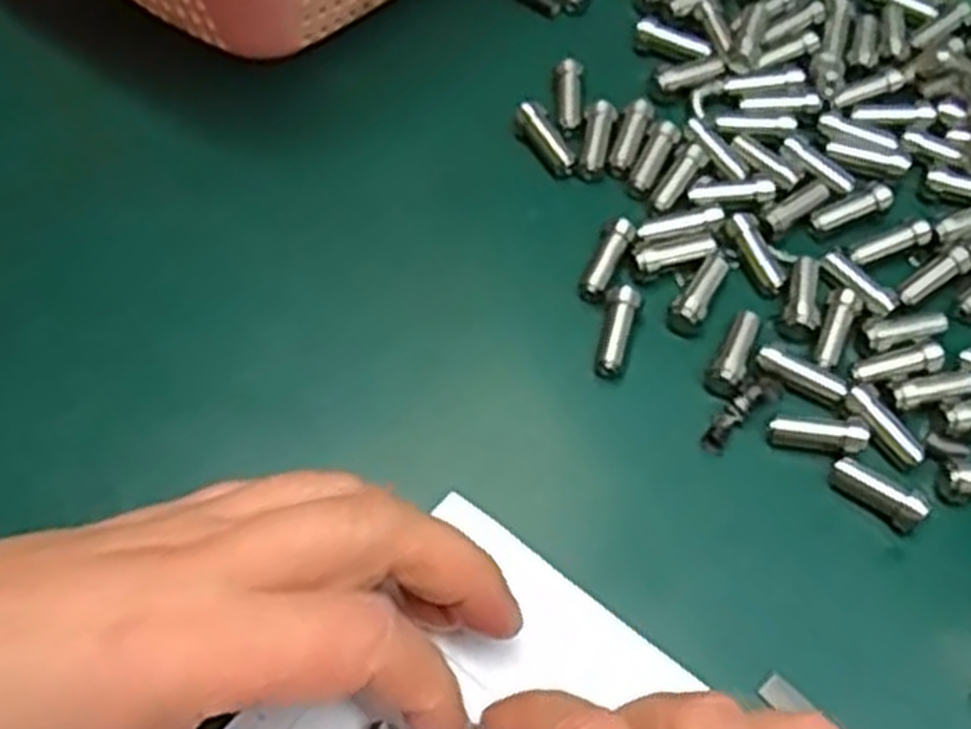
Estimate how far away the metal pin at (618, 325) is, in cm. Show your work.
Opposite edges: (628, 284), (606, 379)
Actual size ≈ 2.9 cm
Size in pixels = sqrt((628 - 606)^2 + (379 - 284)^2) = 98 px
Focal length ≈ 1090 px
Depth = focal length * actual size / size in pixels = 1090 * 2.9 / 98 = 32.3 cm
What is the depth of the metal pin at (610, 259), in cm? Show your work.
Opposite edges: (627, 218), (586, 300)
Actual size ≈ 2.8 cm
Size in pixels = sqrt((627 - 586)^2 + (300 - 218)^2) = 92 px
Depth = focal length * actual size / size in pixels = 1090 * 2.8 / 92 = 33.2 cm
